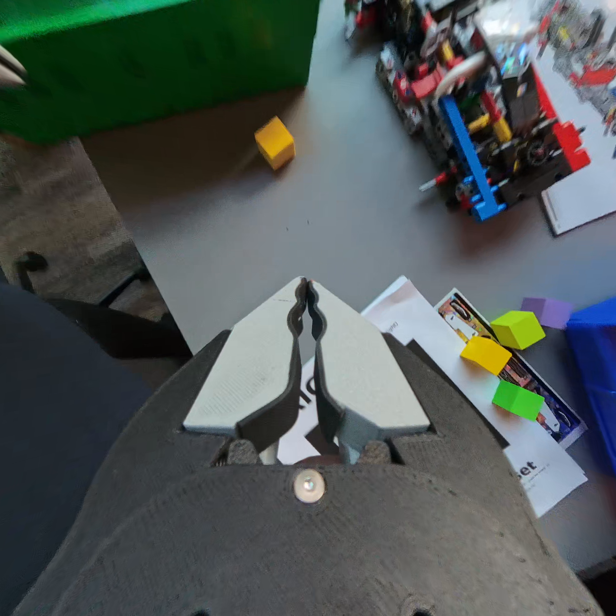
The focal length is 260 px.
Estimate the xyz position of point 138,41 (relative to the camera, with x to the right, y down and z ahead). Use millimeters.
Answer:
(-109, -171, 166)

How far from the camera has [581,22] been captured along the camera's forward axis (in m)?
0.24

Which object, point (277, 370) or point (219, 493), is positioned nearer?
point (219, 493)

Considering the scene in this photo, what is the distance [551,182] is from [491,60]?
10.2cm

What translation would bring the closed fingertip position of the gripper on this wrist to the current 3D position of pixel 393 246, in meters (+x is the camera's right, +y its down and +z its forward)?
(0.085, -0.047, 0.103)

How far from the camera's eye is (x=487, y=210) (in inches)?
8.22

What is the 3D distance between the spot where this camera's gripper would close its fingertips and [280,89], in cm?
21.4

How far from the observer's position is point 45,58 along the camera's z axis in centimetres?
16.3

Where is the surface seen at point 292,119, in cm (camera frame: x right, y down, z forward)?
(-1.5, -18.1, 24.8)

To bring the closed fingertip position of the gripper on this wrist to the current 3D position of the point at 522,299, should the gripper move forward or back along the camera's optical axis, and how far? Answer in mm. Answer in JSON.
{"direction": "forward", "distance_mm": 105}

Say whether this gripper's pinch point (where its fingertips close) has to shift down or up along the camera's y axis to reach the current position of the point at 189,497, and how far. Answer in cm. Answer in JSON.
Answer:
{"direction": "down", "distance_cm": 4.9}

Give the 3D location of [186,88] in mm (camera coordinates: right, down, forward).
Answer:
(-101, -183, 216)

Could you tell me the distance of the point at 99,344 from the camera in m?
0.30

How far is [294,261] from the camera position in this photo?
257 millimetres

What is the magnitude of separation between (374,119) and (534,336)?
0.826ft

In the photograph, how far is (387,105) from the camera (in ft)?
0.81

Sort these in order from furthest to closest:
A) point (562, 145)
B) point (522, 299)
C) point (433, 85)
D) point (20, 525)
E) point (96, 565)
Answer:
point (522, 299) → point (433, 85) → point (562, 145) → point (20, 525) → point (96, 565)

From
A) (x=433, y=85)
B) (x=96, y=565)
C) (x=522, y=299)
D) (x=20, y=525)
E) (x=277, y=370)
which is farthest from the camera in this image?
(x=522, y=299)

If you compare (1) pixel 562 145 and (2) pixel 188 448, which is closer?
(2) pixel 188 448

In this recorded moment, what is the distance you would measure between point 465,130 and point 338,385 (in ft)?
0.77

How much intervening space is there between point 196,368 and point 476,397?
285 mm

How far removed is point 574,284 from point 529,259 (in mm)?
51

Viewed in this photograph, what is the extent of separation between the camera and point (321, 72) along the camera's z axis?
0.806 feet

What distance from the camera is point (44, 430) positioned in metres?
0.17

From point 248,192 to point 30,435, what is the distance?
0.802 feet

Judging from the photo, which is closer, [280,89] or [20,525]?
[20,525]

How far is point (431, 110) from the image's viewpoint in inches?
9.47
